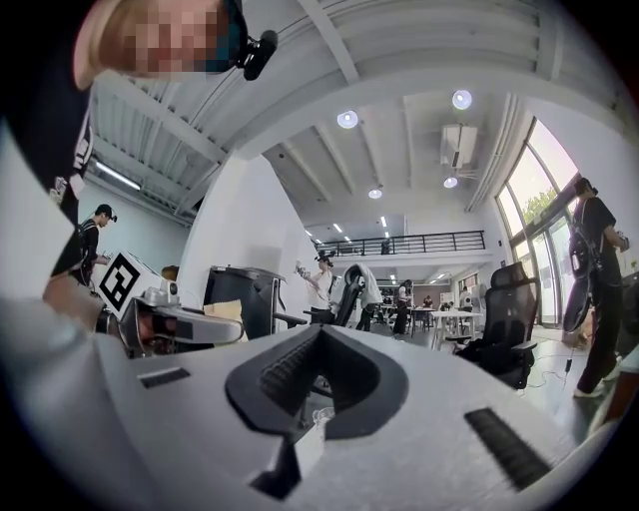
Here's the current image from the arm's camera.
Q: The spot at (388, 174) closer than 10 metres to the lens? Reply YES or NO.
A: YES
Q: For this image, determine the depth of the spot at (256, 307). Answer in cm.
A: 113.8 centimetres
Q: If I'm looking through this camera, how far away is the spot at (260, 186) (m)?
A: 2.868 metres
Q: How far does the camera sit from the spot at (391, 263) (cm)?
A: 547.5 centimetres
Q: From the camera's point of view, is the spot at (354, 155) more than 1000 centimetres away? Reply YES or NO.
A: NO
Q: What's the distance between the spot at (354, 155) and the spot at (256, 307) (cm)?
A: 599.3 centimetres
